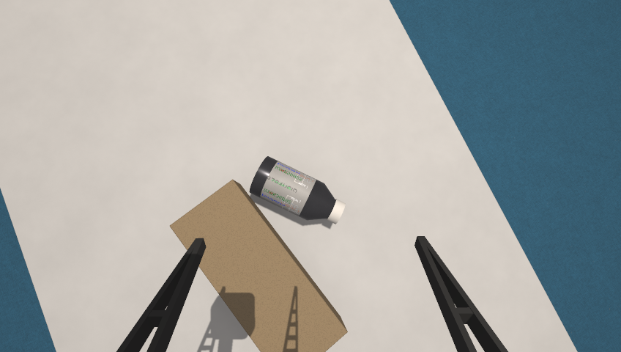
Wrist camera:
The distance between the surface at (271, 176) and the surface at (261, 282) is 12.3 cm.
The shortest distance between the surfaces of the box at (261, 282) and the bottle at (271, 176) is 0.5 cm.
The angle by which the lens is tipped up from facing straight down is 9°.
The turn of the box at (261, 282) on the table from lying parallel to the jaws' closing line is 52°.
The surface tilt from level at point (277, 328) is 0°.
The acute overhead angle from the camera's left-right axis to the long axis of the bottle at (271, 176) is 26°.
